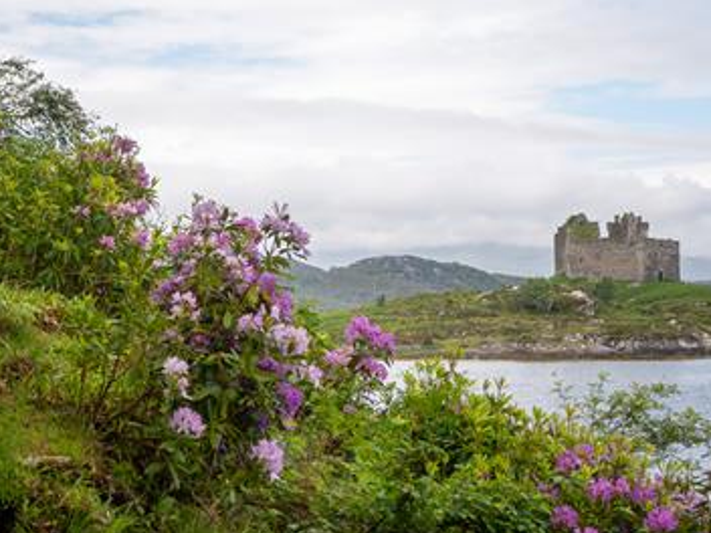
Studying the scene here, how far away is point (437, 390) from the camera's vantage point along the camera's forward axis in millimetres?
9250

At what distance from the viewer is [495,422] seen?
8993 mm

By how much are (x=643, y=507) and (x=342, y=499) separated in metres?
2.77

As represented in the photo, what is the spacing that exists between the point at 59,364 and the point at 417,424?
10.9 feet

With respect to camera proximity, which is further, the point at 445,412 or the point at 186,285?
the point at 445,412

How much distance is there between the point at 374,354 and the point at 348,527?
3.60ft

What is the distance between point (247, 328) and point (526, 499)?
316 cm

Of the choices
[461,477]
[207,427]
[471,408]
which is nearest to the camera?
[207,427]

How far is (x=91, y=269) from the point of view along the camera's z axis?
32.3 feet

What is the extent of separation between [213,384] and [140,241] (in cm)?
302

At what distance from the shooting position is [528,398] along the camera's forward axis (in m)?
39.5

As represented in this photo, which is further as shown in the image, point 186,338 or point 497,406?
point 497,406

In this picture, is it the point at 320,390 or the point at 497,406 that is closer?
the point at 320,390

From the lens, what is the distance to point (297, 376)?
593cm

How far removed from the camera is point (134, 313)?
6090mm

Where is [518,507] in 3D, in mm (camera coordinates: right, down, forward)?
(1213, 1796, 7894)

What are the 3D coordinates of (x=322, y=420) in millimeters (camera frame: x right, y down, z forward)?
(-256, 1178, 8048)

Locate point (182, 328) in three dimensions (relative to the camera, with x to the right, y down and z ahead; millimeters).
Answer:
(-980, 347, 5924)

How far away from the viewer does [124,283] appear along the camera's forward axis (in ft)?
24.7

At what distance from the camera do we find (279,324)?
586cm

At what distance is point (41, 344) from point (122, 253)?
242cm

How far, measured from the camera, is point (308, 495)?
7.12 m

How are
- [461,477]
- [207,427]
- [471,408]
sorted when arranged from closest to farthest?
[207,427] < [461,477] < [471,408]
